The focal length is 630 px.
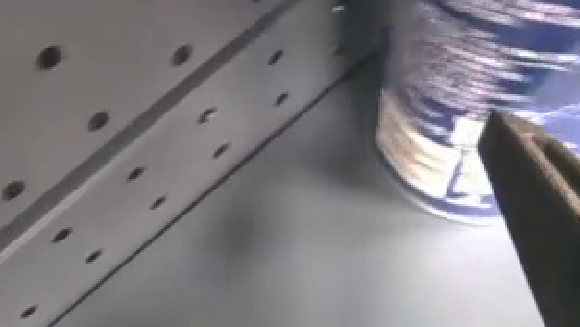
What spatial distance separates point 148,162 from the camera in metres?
0.164

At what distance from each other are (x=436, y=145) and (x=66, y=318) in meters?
0.118

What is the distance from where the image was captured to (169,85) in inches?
5.91

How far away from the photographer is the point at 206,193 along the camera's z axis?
0.201 meters

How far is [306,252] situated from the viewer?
7.57 inches

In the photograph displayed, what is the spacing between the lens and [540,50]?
0.134 metres

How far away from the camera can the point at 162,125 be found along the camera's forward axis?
158mm

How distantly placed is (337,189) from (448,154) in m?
0.043

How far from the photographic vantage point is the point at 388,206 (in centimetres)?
19.8

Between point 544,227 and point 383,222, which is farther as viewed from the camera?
point 383,222

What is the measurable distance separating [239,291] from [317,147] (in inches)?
2.09

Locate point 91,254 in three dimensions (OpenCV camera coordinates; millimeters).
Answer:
(-57, 26, 172)

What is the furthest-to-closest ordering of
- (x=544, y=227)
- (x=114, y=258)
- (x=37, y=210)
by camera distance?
(x=114, y=258), (x=37, y=210), (x=544, y=227)

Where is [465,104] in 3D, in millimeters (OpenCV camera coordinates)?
(39, -14, 153)

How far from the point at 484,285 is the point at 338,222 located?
0.044 metres

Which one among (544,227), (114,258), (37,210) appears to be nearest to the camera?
(544,227)

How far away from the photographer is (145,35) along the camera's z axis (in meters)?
0.132

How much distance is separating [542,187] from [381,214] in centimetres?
8.8

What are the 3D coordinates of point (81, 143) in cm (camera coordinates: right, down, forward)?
(-4.8, -0.5, 14.0)

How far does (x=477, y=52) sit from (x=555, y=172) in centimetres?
3.7

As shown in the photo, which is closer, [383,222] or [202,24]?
[202,24]

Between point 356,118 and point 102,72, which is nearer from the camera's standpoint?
point 102,72

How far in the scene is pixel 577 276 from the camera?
0.103 m
